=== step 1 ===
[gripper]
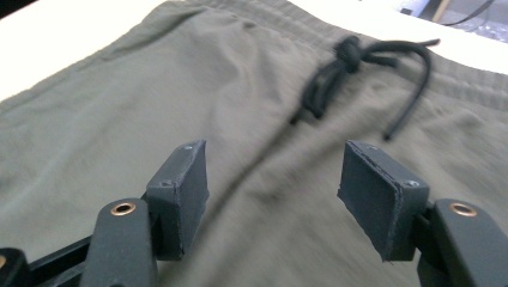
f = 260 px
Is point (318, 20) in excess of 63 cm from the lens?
no
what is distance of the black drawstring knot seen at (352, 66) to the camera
approx. 21 cm
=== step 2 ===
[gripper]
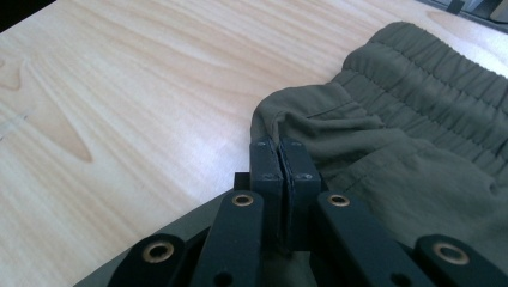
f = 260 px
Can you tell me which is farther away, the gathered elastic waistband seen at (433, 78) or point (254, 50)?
point (254, 50)
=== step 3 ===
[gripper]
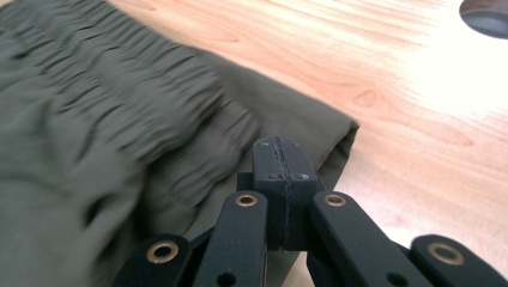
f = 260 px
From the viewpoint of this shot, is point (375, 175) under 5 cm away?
no
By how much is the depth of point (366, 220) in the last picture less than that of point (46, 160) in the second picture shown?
6 cm
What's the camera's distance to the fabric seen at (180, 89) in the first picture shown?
approx. 22 cm
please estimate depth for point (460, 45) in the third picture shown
approx. 16 cm
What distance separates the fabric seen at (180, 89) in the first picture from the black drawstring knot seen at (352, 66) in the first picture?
approx. 14 cm
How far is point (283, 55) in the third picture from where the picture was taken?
approx. 19 cm
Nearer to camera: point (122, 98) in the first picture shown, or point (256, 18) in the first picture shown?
point (122, 98) in the first picture shown
